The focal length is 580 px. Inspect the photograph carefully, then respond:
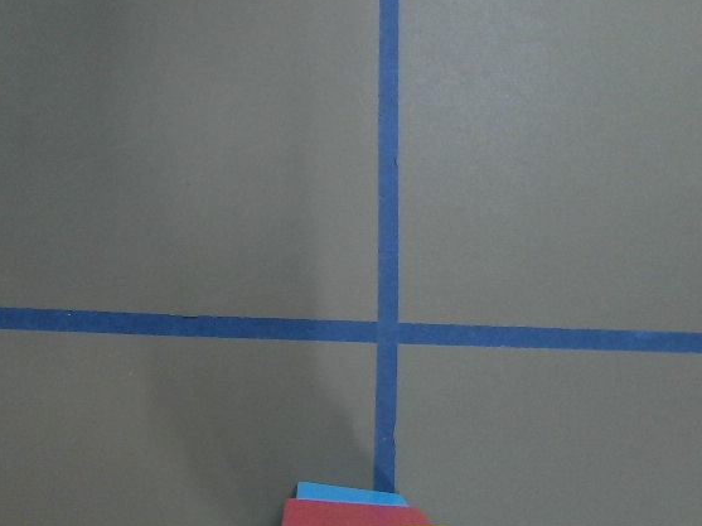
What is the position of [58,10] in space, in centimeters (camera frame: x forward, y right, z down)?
(28.4, -14.3, -12.4)

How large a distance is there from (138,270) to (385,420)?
0.443 ft

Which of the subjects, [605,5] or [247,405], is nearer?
[247,405]

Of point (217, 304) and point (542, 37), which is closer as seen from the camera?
point (217, 304)

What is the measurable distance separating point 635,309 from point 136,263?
0.791 feet

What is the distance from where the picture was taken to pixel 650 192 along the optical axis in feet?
0.97

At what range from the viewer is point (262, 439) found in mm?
267

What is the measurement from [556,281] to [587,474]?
9.2cm

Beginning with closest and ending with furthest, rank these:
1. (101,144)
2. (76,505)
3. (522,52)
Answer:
(76,505) < (101,144) < (522,52)

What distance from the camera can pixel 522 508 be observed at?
27.3 centimetres

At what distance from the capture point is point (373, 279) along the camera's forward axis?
28.0 cm

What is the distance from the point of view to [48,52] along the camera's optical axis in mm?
281

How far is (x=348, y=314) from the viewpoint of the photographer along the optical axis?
0.28 m

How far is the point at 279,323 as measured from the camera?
0.900 feet

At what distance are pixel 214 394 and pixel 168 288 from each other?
5.4 cm

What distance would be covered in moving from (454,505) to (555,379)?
0.249 feet

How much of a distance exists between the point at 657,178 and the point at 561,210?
53mm

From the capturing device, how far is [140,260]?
27.3 cm

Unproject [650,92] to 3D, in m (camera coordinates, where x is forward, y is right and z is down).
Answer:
(0.303, 0.153, -0.087)

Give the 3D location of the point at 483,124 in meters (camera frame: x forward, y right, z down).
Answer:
(0.294, 0.066, -0.069)

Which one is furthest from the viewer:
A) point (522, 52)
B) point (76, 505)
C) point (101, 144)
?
point (522, 52)

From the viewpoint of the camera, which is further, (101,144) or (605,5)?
(605,5)

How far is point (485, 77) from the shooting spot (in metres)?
0.30
